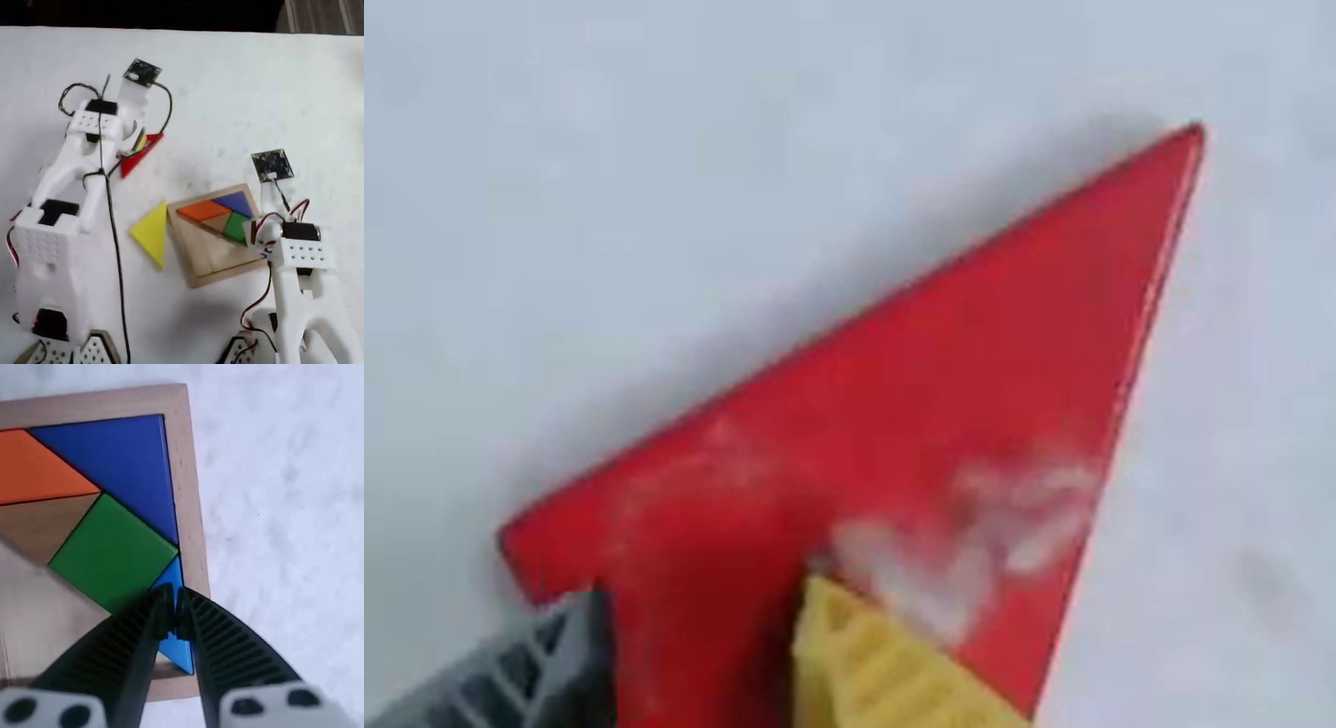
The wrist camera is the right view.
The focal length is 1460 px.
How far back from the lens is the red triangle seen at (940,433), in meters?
Around 0.125 meters.
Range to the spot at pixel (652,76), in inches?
Approximately 4.8 inches.
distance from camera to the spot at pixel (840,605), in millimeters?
That's 121 millimeters.
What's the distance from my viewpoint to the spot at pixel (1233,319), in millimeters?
126 millimeters from the camera.
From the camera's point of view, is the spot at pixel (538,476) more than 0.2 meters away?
No
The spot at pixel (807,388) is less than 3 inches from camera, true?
No
